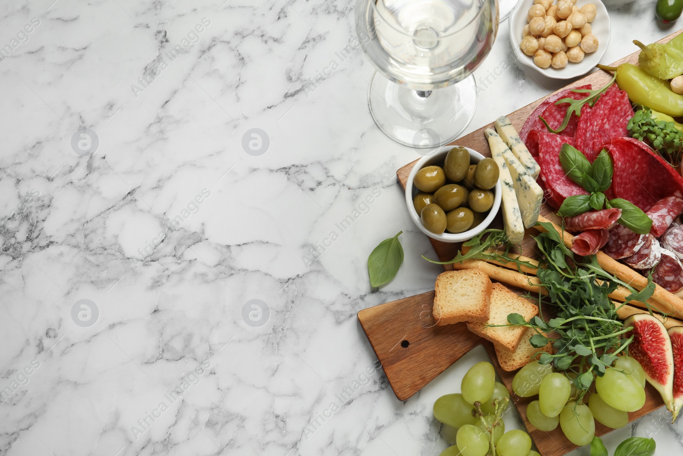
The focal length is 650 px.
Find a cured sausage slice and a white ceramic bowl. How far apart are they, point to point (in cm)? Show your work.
Cured sausage slice: pixel (555, 169), depth ≈ 45.6 cm
White ceramic bowl: pixel (415, 191), depth ≈ 45.0 cm
Offset in the image plane ≈ 10.0 cm
Depth offset = 45.6 − 45.0 = 0.6 cm
Distance = √(offset in the image plane² + depth offset²) = √(10.0² + 0.6²) = 10.0 cm
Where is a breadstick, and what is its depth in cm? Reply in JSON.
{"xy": [504, 275], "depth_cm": 46.0}
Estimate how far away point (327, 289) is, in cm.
49.2
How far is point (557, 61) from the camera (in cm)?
48.6
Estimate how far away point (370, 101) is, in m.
0.500
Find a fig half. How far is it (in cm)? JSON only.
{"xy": [653, 353], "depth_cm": 44.0}
